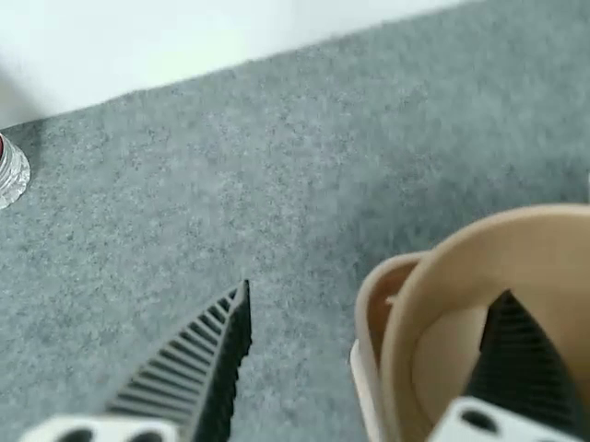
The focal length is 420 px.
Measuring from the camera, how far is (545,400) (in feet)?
0.247

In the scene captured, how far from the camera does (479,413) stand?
0.071 m

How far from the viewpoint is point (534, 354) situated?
0.289ft

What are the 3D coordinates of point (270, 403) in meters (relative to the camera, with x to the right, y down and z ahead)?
(-0.012, 0.141, 0.313)

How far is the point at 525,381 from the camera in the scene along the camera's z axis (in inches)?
3.16

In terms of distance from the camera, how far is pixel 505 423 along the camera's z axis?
6.8 cm

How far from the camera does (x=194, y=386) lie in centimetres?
8.5

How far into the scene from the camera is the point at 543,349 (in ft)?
0.294

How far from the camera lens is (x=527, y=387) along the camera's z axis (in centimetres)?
7.9

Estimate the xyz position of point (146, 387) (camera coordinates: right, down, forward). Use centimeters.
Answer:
(-2.8, 3.5, 8.5)

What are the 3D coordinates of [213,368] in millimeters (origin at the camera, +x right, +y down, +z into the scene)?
(-16, 33, 89)

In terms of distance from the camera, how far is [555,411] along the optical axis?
7.3 centimetres
